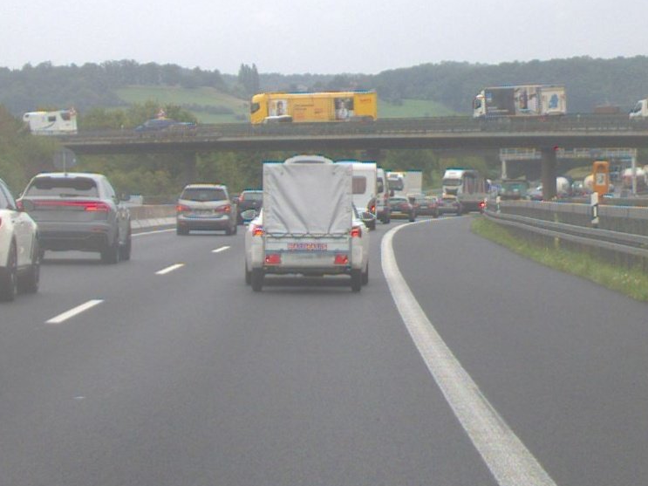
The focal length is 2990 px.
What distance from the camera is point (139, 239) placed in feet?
181

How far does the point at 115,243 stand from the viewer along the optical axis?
181 feet

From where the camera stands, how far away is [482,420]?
757 inches

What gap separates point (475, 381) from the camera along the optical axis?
2302 cm

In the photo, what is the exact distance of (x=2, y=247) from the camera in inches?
1430

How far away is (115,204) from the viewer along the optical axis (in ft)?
181

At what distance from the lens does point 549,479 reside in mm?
15363

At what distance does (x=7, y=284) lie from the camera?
3744 centimetres

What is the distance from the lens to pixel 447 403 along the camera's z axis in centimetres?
2072
